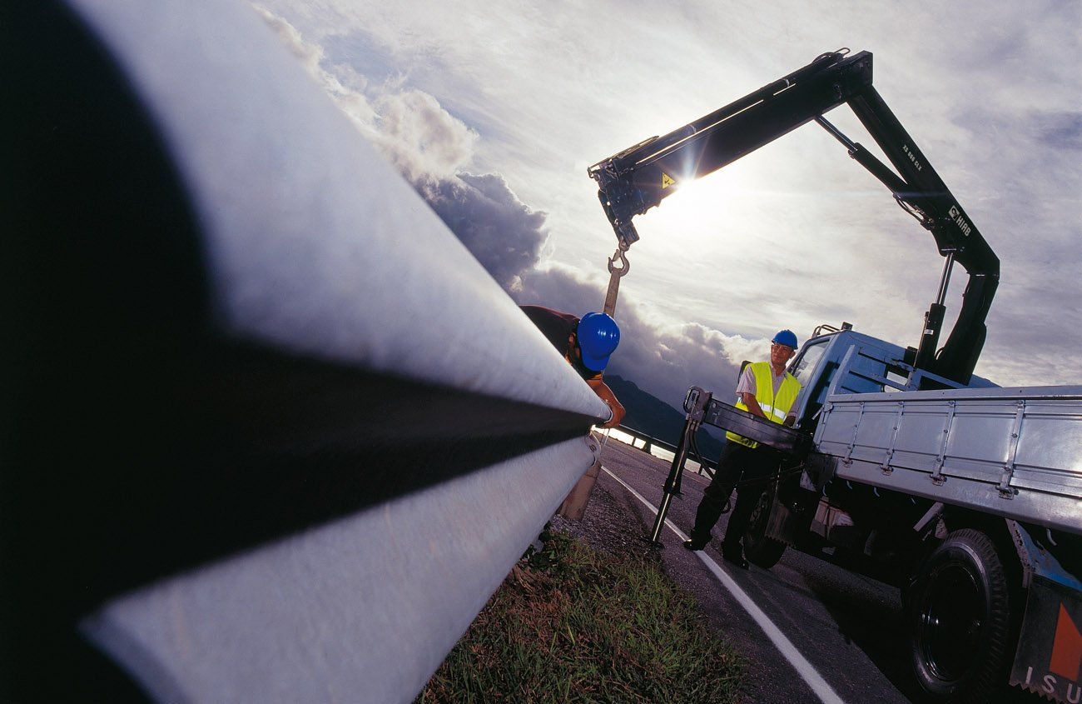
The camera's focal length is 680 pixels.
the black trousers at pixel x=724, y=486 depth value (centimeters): 443.1
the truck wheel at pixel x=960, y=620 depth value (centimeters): 299.6
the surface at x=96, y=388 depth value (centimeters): 83.0
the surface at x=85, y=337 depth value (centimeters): 81.6
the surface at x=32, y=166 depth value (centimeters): 79.6
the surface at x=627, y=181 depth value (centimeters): 595.0
